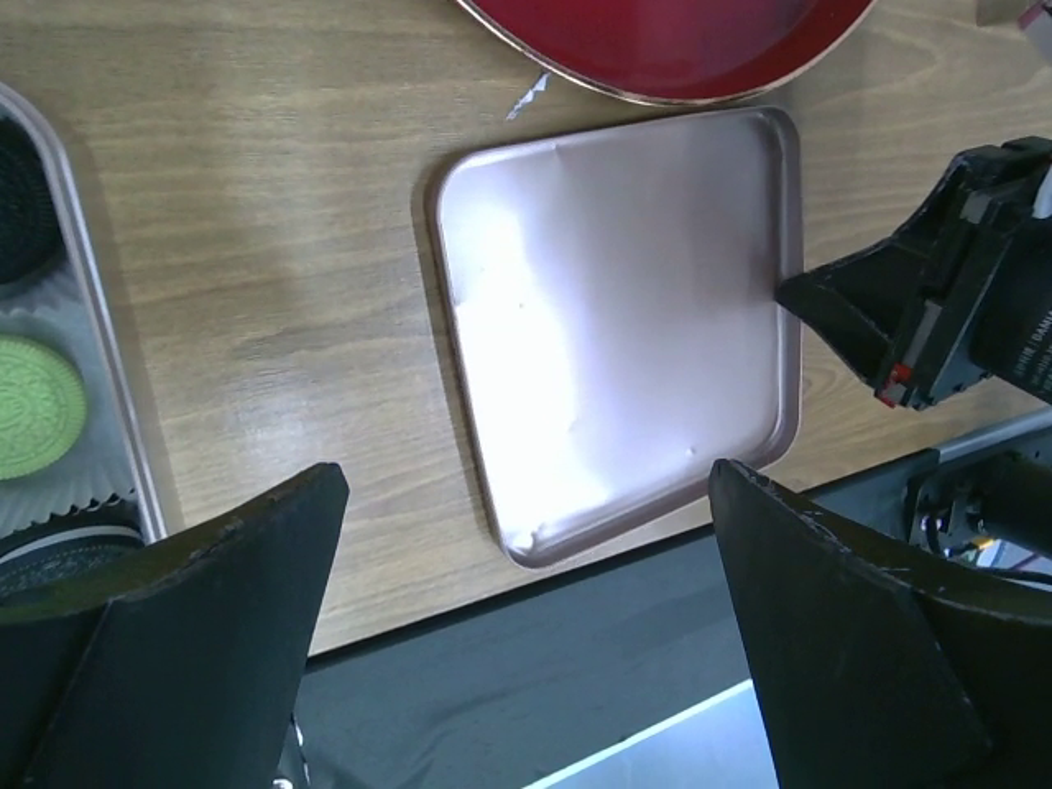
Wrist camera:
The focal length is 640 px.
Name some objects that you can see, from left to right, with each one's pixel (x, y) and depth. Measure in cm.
- black round object: [30, 237], 17.7 cm
- black round object: [32, 558], 18.2 cm
- green round lid: [43, 400], 19.1 cm
- gray rectangular tray: [69, 311], 18.4 cm
- gray rectangular tray: [620, 332], 29.6 cm
- red bowl: [641, 51], 25.9 cm

